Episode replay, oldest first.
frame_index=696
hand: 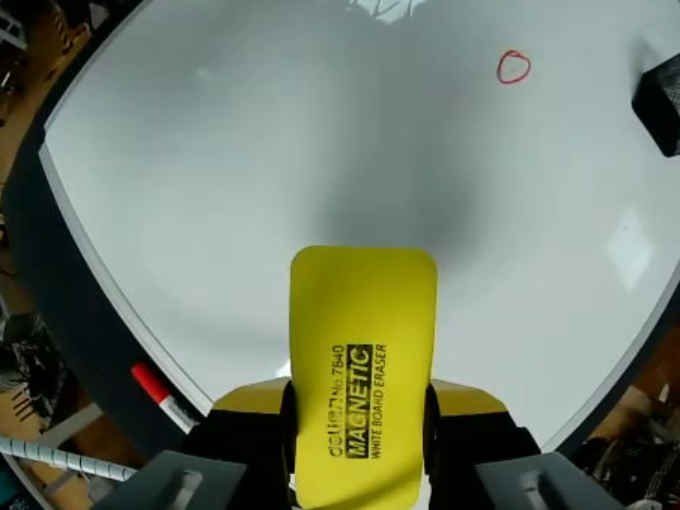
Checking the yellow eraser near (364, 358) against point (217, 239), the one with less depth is the yellow eraser near (364, 358).
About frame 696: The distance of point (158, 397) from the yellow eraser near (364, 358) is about 214 millimetres.
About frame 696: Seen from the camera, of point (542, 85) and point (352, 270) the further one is point (542, 85).
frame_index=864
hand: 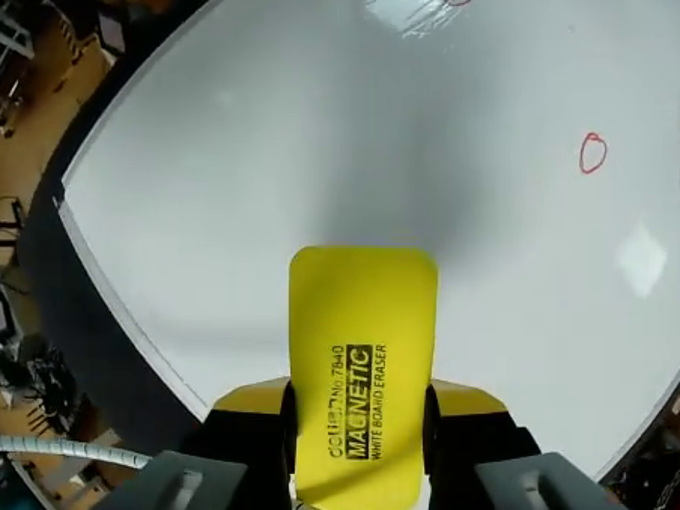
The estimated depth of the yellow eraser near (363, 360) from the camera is 93 millimetres.
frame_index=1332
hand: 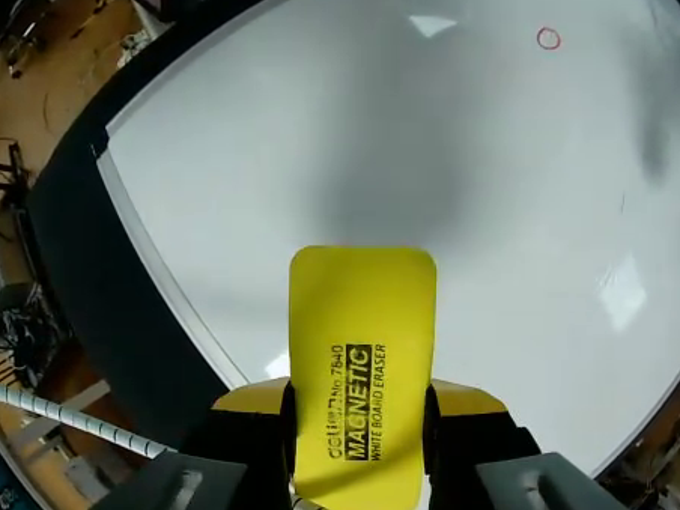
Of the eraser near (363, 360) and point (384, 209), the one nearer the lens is the eraser near (363, 360).
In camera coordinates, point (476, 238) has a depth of 199 millimetres.
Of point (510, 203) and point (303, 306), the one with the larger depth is point (510, 203).
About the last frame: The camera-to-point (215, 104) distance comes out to 202 millimetres.
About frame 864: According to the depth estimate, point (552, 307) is 180 millimetres from the camera.
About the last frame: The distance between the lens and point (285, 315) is 208 millimetres.
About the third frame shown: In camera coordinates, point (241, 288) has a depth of 208 millimetres.
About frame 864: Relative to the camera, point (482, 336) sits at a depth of 186 millimetres.
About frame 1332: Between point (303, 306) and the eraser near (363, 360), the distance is 24 millimetres.
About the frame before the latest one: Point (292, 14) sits 190 millimetres from the camera.
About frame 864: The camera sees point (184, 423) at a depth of 214 millimetres.
